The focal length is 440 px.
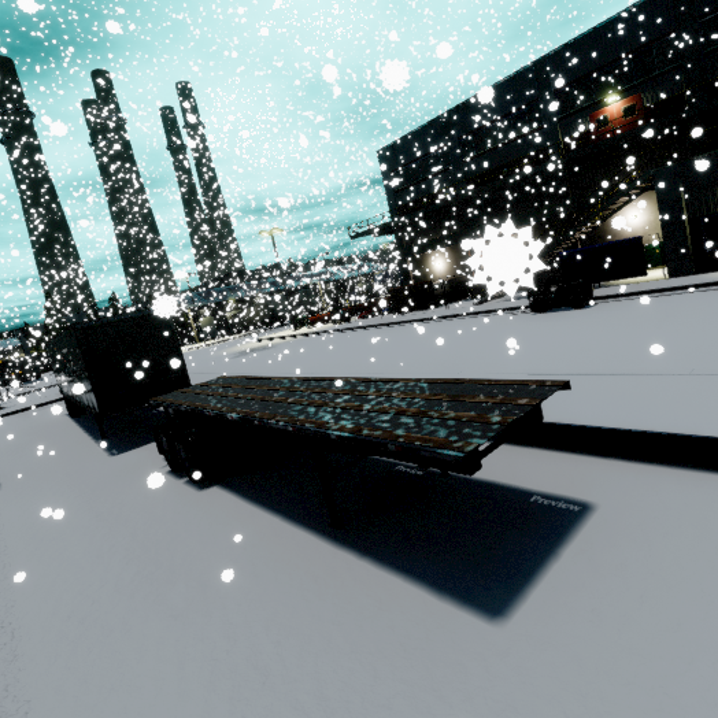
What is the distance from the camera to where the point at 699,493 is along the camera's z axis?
16.6 ft

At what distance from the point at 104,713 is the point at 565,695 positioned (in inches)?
142

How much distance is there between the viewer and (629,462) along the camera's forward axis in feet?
19.9

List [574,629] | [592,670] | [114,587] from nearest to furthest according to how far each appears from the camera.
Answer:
[592,670], [574,629], [114,587]

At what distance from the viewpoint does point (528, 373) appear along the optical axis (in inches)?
383

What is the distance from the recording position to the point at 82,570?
21.0ft

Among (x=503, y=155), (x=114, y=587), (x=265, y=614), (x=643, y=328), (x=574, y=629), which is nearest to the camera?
(x=574, y=629)

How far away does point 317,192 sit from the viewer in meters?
10.8

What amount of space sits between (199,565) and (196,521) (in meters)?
1.46

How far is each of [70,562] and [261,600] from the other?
3550 millimetres

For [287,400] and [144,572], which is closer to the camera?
[144,572]

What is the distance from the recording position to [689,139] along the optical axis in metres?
23.5

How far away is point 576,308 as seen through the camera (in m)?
18.5

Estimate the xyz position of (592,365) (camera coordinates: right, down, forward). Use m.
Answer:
(5.54, 0.12, 10.19)

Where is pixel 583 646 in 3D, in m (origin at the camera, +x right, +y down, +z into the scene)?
(1.81, 2.30, 3.60)

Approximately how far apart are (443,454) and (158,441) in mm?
9165

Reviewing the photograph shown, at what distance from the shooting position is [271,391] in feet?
28.9

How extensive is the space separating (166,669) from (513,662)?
9.95 ft

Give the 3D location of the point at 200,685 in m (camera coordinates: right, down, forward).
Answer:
(-1.31, 2.72, 3.88)

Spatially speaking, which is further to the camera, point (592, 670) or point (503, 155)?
point (503, 155)

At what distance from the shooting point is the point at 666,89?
23624mm

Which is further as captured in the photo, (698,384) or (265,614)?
(698,384)

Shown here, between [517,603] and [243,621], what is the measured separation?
271cm
